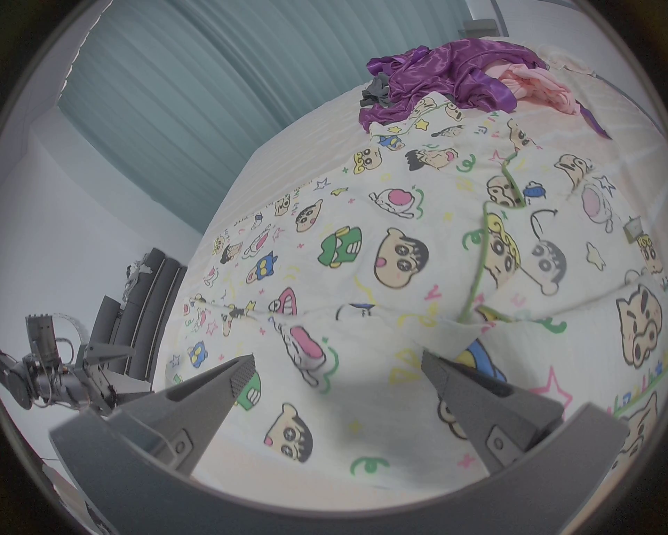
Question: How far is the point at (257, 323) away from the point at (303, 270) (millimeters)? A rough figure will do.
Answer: 70 mm

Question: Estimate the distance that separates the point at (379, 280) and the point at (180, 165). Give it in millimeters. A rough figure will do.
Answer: 2050 mm

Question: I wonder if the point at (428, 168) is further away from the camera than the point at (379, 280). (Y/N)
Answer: Y

